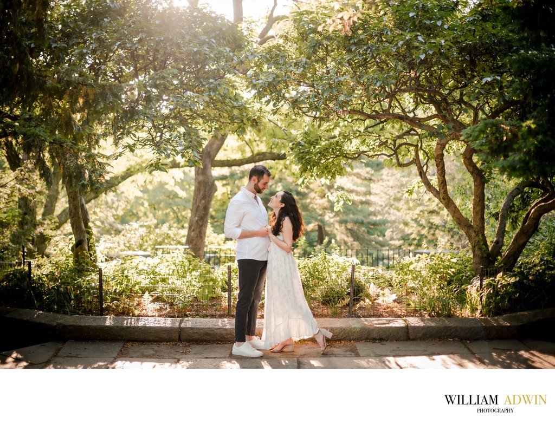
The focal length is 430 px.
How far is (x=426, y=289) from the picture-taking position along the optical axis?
19.5 feet

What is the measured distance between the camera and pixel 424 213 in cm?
1405

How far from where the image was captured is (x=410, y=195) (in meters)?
7.78

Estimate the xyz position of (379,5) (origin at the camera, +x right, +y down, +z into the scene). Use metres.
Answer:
(1.31, -2.73, 5.50)

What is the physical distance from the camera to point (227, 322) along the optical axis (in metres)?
4.97

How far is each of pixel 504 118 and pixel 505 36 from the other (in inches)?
37.3

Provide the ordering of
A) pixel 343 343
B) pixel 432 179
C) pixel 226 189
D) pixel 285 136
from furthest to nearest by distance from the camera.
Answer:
pixel 226 189 → pixel 285 136 → pixel 432 179 → pixel 343 343

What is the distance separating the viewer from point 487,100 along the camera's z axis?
5.04 meters

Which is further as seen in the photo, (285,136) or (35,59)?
(285,136)

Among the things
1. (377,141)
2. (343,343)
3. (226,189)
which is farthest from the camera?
(226,189)

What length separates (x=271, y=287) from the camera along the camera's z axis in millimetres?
4434

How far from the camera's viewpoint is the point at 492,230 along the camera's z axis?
9.95 m

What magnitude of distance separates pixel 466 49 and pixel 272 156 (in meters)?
8.30

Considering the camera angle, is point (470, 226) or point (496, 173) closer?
point (470, 226)

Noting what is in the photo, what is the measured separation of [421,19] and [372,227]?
54.6ft

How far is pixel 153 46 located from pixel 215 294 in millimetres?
3525

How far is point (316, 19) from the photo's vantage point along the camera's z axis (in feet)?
19.1

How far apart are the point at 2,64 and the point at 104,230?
13.6 m

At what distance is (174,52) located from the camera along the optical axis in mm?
5961

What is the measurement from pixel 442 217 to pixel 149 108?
10505 millimetres

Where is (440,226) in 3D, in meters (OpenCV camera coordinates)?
(5.49, 0.26, 14.48)

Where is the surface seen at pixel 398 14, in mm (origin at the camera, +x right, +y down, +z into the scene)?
(1468, -2488, 5230)

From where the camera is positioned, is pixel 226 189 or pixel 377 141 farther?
pixel 226 189
